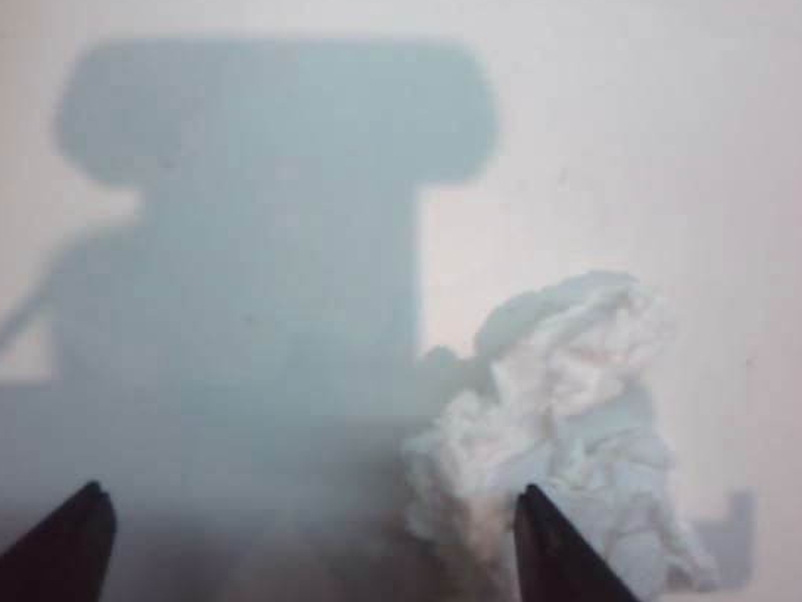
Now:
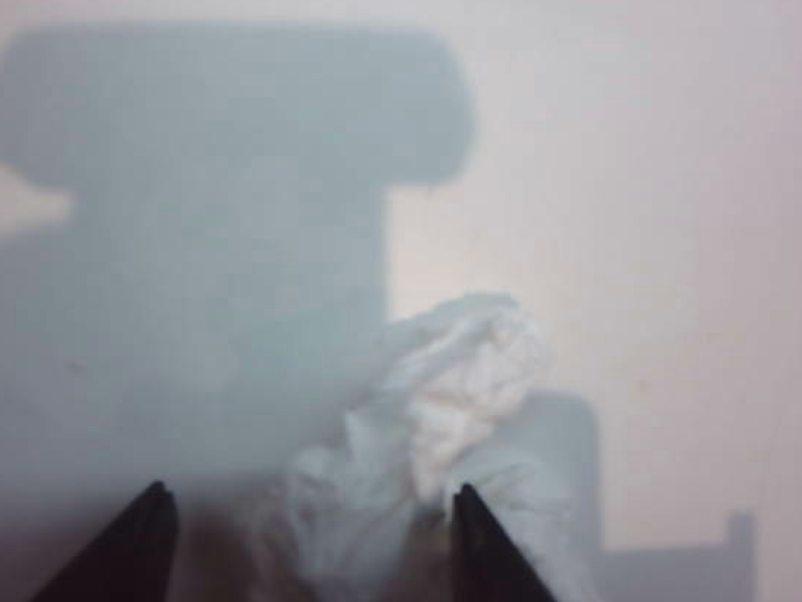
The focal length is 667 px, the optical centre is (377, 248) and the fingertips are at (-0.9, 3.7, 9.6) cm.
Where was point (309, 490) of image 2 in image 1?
[466, 424]
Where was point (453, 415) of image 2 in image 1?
[591, 370]
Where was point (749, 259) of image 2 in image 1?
out of view
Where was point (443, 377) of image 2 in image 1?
[584, 336]
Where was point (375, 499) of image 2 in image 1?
[515, 442]
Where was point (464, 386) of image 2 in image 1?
[603, 343]
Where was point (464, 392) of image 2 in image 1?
[603, 349]
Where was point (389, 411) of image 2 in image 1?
[531, 364]
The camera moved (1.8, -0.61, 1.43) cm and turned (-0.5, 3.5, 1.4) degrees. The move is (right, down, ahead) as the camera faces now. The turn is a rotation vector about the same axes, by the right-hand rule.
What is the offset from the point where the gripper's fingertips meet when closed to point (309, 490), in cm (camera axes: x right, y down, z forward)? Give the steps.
Same point in image 1: (466, 424)
Lens distortion: small
With the camera's turn undone = (466, 424) rotated by (0.5, -3.5, -1.4) degrees = (429, 415)
Shift in x = 429 − 309 = 120 px
Pixels from centre = 429 − 377 = 52 px
Depth = (focal length × move right − pixels from centre × move ahead) / shift = (667 × 1.8 − 52 × 1.43) / 120 = (1200.6 − 74.36) / 120 = 1126.24 / 120 = 9.4 cm
Right of the camera = (x − centre x) × depth / focal length = (309 − 377) × 9.4 / 667 = -1.0 cm
Down from the camera = (y − centre y) × depth / focal length = (490 − 248) × 9.4 / 667 = 3.4 cm
Offset = (right, down, depth) − fingertips = (-1.0, 3.4, 9.4) − (-0.9, 3.7, 9.6) = (-0.1, -0.3, -0.2) cm
Would the fingertips close on that exact spot? yes
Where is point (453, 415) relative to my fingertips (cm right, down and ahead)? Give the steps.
Same point in image 1: (591, 370)
Lens distortion: small
With the camera's turn undone = (591, 370) rotated by (0.5, -3.5, -1.4) degrees = (549, 357)
Shift in x = 549 − 453 = 96 px
Pixels from centre = 549 − 377 = 172 px
Depth = (focal length × move right − pixels from centre × move ahead) / shift = (667 × 1.8 − 172 × 1.43) / 96 = (1200.6 − 245.96) / 96 = 954.64 / 96 = 9.9 cm
Right of the camera = (x − centre x) × depth / focal length = (453 − 377) × 9.9 / 667 = 1.1 cm
Down from the camera = (y − centre y) × depth / focal length = (415 − 248) × 9.9 / 667 = 2.5 cm
Offset = (right, down, depth) − fingertips = (1.1, 2.5, 9.9) − (-0.9, 3.7, 9.6) = (2.0, -1.2, 0.3) cm
Would the fingertips close on that exact spot? maybe
